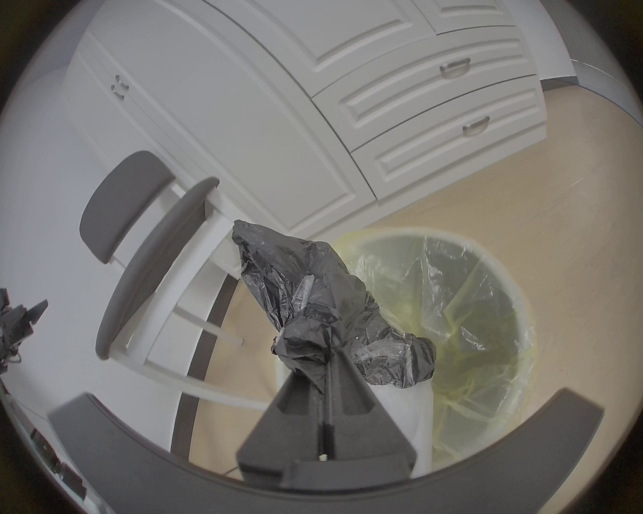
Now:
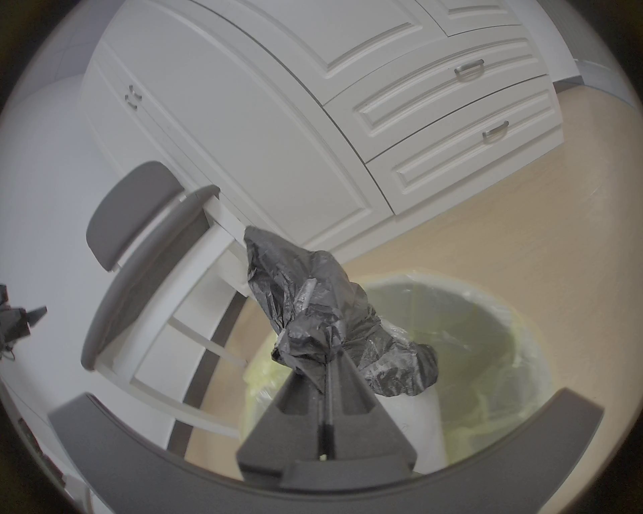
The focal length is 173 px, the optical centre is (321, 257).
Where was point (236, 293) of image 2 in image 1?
[227, 276]
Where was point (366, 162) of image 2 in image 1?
[351, 151]
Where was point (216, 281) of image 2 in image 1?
[210, 266]
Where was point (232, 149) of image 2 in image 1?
[223, 138]
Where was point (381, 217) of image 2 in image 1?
[365, 201]
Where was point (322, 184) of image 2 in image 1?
[309, 171]
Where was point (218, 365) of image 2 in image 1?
[216, 344]
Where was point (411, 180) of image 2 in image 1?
[393, 168]
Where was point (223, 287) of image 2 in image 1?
[216, 272]
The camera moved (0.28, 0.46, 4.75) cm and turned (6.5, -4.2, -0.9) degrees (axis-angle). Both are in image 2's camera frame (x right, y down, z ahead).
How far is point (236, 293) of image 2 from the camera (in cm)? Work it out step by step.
Same point in image 1: (227, 276)
Lens distortion: too large to triangulate
Depth ≈ 102.8 cm
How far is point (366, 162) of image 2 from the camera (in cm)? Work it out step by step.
Same point in image 1: (351, 151)
Lens distortion: too large to triangulate
Depth ≈ 41.6 cm
